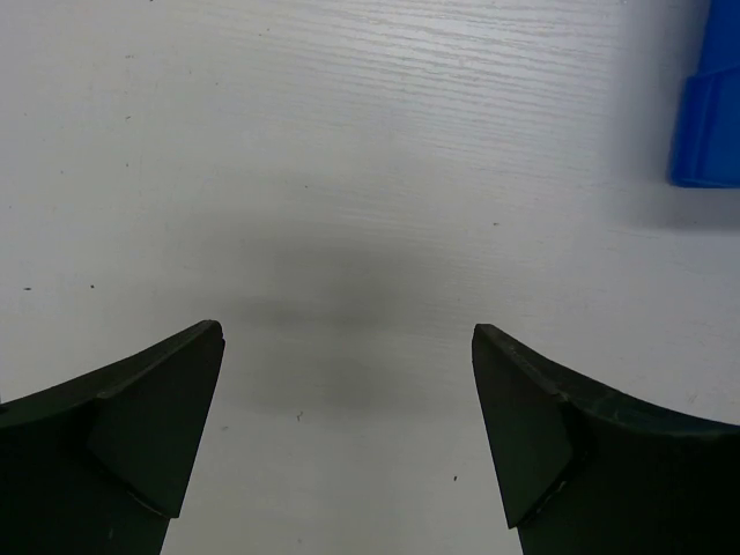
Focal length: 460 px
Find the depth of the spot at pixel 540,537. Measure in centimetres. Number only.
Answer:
9.3
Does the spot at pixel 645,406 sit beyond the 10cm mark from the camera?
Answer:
No
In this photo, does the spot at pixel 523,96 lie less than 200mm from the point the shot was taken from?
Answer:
No
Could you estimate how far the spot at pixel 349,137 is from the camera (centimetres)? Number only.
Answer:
24.8
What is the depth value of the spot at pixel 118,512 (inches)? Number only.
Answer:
3.5
